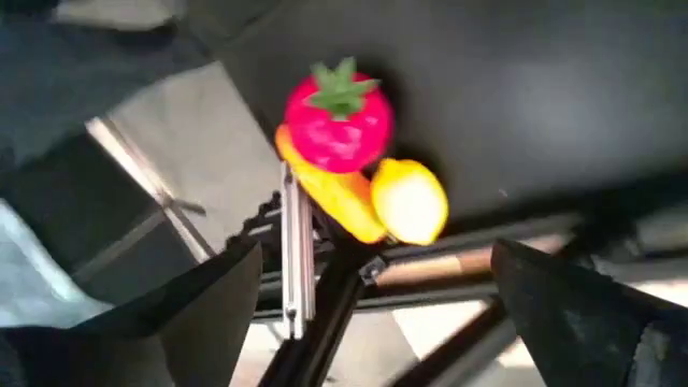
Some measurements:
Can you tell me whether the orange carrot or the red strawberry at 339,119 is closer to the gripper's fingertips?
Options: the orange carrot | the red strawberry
the red strawberry
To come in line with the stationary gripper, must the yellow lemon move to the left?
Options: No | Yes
Yes
